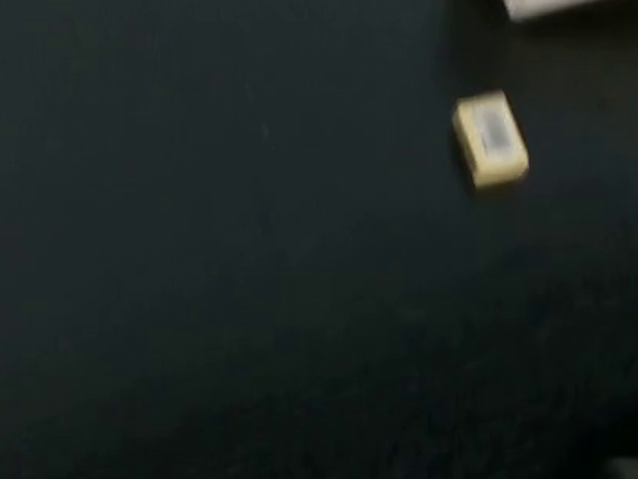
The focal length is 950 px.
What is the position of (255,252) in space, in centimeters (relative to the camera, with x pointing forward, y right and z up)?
(40.3, -2.7, -0.5)

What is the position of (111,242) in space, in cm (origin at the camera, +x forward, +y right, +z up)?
(40.0, -8.7, -0.1)

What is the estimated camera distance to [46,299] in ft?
1.27

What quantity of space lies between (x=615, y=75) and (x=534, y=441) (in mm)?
182

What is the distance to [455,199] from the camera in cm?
41.8

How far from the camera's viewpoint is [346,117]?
43.5 centimetres

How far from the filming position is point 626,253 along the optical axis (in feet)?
1.35

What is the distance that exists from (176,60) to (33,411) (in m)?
0.17

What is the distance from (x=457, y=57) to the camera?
45.2 cm

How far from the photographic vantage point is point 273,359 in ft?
1.25

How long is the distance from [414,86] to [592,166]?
87mm

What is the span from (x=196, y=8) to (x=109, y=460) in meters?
0.22

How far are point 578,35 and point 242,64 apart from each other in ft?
0.52

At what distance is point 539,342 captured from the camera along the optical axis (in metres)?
0.39

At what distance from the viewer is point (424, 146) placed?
43.0cm

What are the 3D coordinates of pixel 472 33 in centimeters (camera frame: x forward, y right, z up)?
(45.8, 7.2, 9.6)

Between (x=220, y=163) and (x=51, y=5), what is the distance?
11.4cm

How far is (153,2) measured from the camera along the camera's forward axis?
0.45 m
